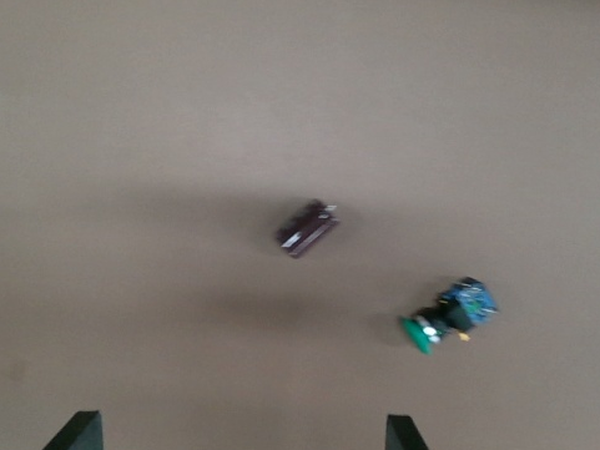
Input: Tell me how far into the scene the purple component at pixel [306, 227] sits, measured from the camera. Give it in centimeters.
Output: about 42.1 centimetres
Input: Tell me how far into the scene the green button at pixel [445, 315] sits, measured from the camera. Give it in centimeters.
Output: about 43.7 centimetres
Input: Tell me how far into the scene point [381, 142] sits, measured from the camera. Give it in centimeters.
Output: about 43.7 centimetres
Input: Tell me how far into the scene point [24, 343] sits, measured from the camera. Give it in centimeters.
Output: about 44.9 centimetres
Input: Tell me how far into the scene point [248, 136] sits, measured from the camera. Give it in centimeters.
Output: about 43.2 centimetres
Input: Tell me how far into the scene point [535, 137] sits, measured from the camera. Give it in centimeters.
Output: about 44.0 centimetres
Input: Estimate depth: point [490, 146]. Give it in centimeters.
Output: about 44.0 centimetres
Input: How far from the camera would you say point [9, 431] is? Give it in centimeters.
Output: about 46.0 centimetres
